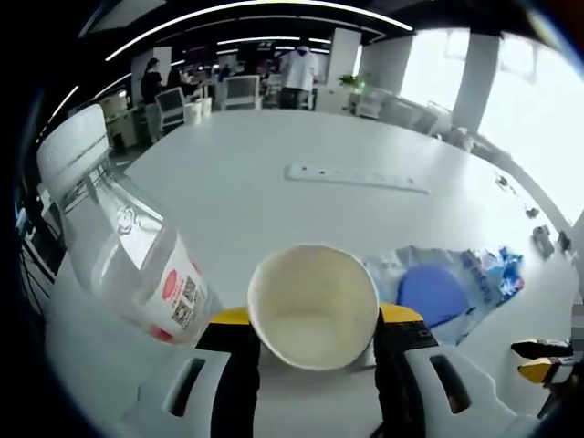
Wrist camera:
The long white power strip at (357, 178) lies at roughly 34.8 cm from the camera.
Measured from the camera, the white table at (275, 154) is 38.5 cm away.
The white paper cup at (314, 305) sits 11.2 cm from the camera.
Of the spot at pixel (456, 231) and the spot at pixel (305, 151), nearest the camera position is the spot at pixel (456, 231).
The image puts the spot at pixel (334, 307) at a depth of 10.8 cm.
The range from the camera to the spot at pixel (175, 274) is 6.7 cm.
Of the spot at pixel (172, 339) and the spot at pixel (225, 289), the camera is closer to the spot at pixel (172, 339).
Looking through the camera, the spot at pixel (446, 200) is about 35.0 cm away.
